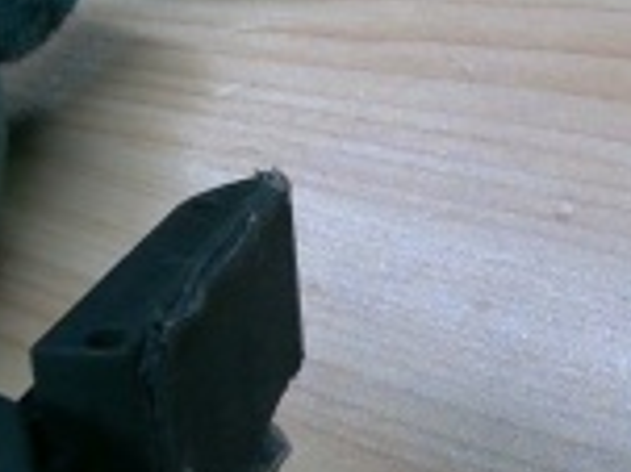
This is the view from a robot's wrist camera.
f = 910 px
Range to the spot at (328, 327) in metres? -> 0.140 m
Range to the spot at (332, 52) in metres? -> 0.168 m
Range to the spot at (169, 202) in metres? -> 0.158 m
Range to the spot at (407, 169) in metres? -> 0.151 m
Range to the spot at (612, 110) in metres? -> 0.149 m
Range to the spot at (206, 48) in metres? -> 0.174 m
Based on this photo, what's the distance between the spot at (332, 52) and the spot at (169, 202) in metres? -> 0.040 m
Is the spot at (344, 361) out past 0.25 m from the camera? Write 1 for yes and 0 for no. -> 0
